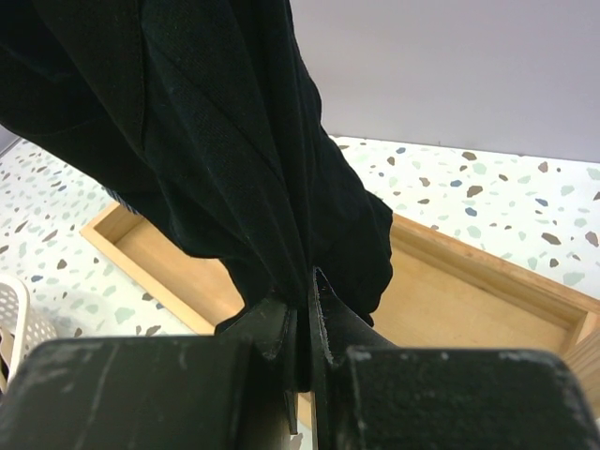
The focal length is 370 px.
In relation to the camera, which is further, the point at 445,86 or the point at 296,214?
the point at 445,86

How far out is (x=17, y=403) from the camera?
3.1cm

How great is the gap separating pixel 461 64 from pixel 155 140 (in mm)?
451

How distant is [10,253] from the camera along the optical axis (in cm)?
57.3

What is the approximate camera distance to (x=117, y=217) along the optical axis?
1.717 ft

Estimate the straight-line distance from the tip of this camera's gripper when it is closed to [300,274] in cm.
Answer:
4.7

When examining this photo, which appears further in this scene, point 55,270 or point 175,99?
point 55,270

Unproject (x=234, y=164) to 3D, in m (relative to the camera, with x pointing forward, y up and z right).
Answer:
(0.090, 0.016, -0.018)

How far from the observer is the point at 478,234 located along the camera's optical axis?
44.8cm

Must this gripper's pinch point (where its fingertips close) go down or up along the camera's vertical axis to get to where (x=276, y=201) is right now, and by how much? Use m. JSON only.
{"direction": "up", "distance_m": 0.026}

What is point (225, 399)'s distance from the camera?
0.106 ft

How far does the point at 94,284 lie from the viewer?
50.6 centimetres

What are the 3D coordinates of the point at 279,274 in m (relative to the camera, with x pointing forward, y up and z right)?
(0.101, -0.012, -0.008)

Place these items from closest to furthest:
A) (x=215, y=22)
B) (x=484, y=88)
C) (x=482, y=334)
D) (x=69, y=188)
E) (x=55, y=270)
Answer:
(x=215, y=22) < (x=482, y=334) < (x=484, y=88) < (x=55, y=270) < (x=69, y=188)

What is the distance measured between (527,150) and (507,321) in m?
0.261

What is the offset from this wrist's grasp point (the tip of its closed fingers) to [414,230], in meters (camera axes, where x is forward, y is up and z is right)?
(0.259, 0.018, 0.120)

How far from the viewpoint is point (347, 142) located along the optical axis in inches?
23.16

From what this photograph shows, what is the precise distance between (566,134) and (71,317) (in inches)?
26.99

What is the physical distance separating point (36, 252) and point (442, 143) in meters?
0.641

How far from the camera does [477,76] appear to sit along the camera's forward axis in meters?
0.451

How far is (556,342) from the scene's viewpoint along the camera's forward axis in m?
0.355

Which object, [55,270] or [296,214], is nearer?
[296,214]

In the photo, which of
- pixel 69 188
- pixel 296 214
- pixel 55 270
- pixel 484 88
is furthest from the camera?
pixel 69 188

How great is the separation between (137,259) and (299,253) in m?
0.474

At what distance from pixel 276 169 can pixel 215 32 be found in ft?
0.112

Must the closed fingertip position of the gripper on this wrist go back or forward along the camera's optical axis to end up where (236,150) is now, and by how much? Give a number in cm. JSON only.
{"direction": "back", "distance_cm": 6.0}

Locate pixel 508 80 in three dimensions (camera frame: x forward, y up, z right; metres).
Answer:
(0.440, 0.182, 0.243)
